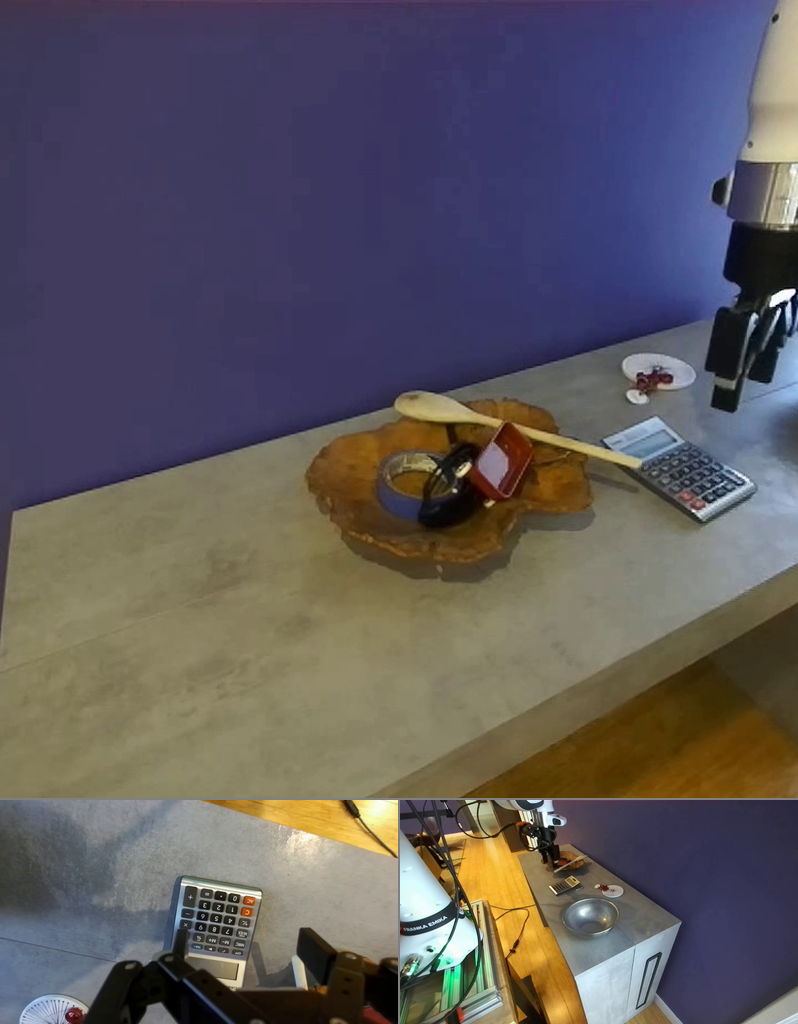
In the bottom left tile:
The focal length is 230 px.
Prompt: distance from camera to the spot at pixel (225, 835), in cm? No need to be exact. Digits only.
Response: 27

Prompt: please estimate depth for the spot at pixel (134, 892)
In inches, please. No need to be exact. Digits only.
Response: 11

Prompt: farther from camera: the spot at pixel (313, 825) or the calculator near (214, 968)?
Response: spot at pixel (313, 825)

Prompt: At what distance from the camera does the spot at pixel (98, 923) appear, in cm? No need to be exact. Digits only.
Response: 29

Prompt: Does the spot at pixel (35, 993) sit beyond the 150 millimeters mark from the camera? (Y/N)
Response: Y

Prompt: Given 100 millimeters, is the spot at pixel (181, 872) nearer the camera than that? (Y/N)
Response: N

